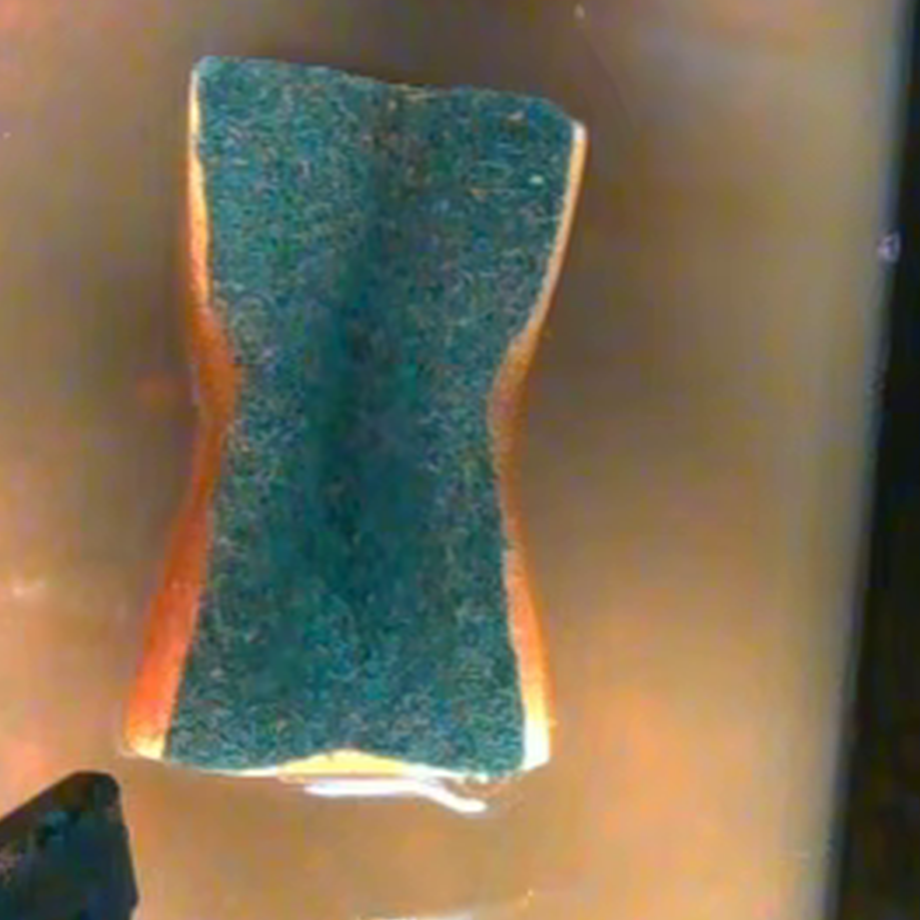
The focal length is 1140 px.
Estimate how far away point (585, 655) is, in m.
0.17
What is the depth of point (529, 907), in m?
0.17
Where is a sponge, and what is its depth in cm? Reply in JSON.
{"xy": [344, 638], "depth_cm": 13.8}
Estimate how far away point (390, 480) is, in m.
0.14
